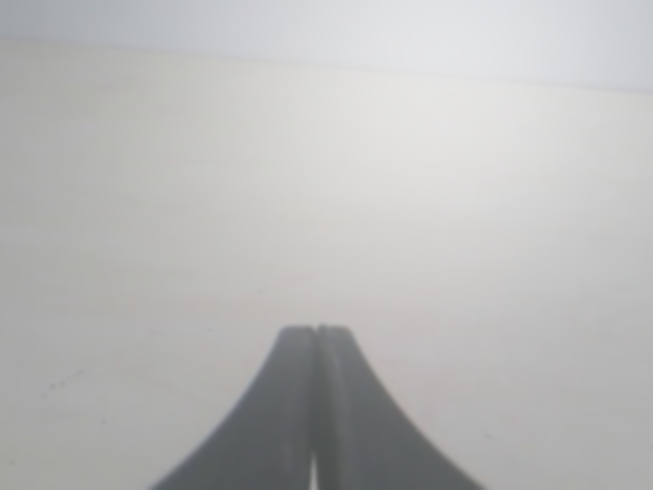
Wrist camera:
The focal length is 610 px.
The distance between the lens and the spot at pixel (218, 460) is seven centimetres.
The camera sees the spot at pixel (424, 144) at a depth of fifty-four centimetres.
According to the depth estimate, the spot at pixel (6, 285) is thirty-seven centimetres from the camera.
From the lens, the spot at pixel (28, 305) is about thirty-six centimetres away.
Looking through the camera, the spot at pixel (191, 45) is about sixty-four centimetres away.
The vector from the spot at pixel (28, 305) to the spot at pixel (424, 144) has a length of thirty-four centimetres.
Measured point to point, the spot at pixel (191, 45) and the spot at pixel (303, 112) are sixteen centimetres apart.
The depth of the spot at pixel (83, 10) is sixty-one centimetres.
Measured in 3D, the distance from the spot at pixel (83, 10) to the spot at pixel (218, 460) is sixty-four centimetres.
